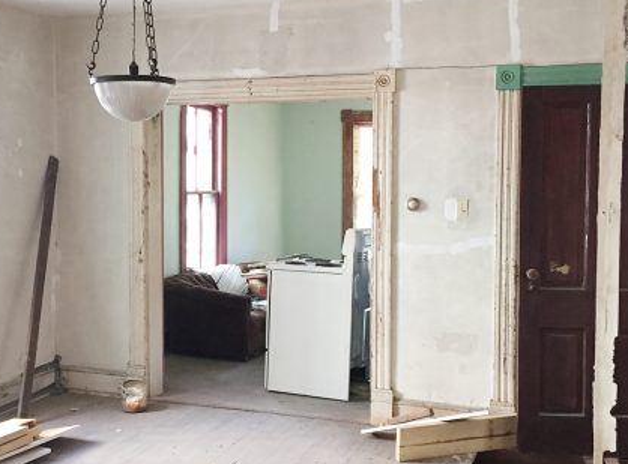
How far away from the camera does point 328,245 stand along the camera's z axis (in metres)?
10.2

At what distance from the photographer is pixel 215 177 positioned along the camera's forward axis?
30.0ft

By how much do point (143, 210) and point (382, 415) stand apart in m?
2.25

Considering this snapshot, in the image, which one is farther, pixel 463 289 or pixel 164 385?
pixel 164 385

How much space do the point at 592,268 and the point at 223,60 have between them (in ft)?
9.13

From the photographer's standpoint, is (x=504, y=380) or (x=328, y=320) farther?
(x=328, y=320)

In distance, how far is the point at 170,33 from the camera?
592 cm

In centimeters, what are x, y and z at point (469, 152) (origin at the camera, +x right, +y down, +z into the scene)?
(97, -50, 530)

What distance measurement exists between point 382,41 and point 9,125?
2.62 m

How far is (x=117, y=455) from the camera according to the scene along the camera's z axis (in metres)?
4.89

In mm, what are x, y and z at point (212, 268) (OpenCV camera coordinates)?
(-1051, 373, 8664)

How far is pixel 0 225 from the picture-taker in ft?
18.7

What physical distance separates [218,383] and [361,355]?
1.16 metres

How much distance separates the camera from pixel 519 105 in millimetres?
5145

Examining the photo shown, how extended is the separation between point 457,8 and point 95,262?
3.16 m

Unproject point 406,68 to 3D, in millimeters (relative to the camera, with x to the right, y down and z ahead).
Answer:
(588, -1047, 5401)

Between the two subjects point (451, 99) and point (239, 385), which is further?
point (239, 385)

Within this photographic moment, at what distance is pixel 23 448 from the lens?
15.5 feet

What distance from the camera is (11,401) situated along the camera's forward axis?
584cm

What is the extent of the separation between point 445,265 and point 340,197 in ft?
15.7

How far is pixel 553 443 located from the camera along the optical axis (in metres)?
5.22
